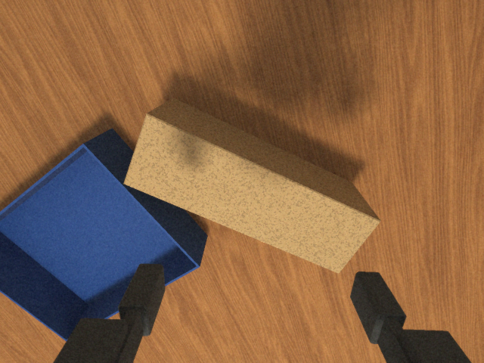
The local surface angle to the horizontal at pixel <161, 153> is 0 deg.
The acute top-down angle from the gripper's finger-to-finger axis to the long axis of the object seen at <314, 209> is 23 deg.
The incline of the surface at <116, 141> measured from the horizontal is 90 deg.
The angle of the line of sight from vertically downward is 24 deg.
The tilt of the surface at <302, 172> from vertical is 0 deg.
